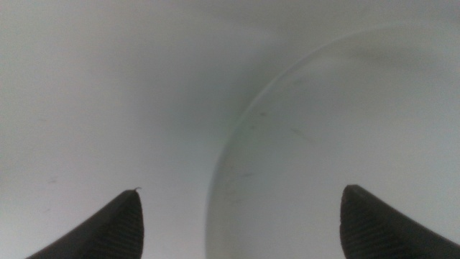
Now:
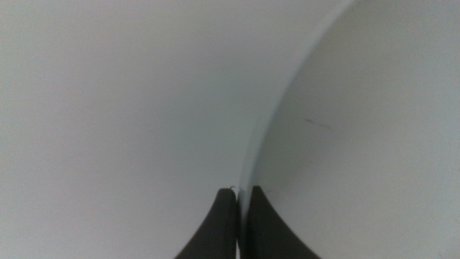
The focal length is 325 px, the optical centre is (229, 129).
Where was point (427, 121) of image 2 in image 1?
out of view
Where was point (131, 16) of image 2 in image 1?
out of view
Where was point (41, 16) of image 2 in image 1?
out of view
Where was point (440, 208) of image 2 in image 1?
out of view
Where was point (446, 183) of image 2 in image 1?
out of view
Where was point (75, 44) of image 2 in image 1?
out of view
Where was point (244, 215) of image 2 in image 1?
on the gripper
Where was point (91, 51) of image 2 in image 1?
out of view
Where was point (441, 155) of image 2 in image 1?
out of view
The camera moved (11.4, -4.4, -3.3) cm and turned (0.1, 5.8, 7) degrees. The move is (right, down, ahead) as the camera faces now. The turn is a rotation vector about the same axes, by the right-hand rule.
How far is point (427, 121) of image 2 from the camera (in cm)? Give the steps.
Match in image 1: out of view, so can't triangulate
Depth by eye ~ 14.7 cm
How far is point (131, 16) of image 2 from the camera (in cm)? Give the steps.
Match in image 1: out of view, so can't triangulate
Depth by eye ~ 19.7 cm
